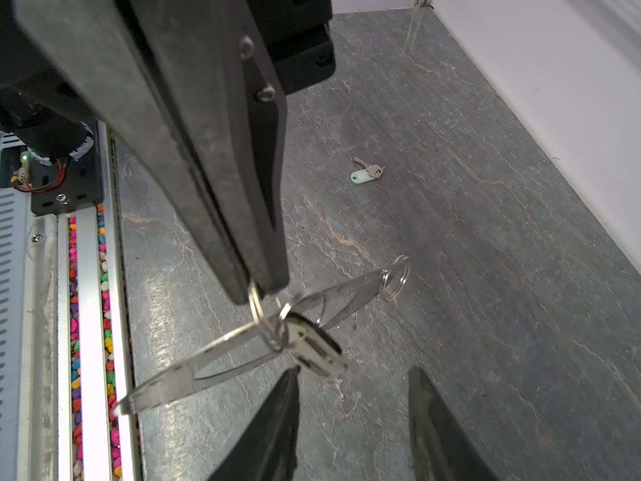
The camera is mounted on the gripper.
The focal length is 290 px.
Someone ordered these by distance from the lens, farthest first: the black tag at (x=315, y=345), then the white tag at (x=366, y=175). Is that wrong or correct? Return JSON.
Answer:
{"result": "wrong"}
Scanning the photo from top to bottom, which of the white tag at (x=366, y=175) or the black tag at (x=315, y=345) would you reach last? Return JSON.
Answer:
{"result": "the black tag"}
